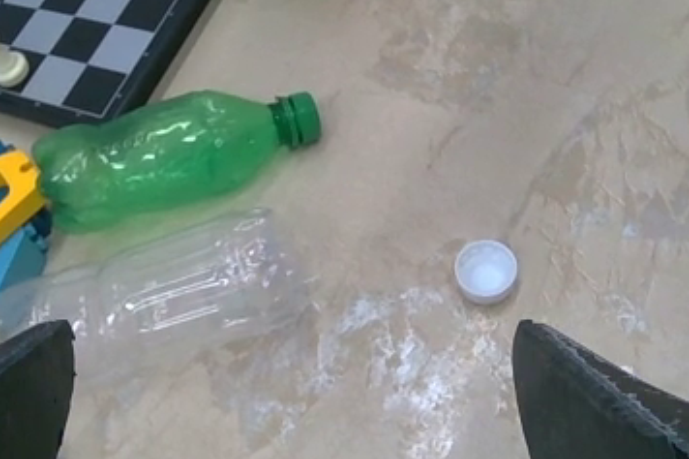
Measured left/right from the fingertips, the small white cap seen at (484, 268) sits 8.8 cm right.
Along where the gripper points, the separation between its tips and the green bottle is 22.4 cm.
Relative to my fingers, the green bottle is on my left.
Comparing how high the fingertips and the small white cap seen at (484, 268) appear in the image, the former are lower.
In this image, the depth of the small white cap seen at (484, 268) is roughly 38.7 cm.
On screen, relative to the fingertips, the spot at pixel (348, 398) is lower.
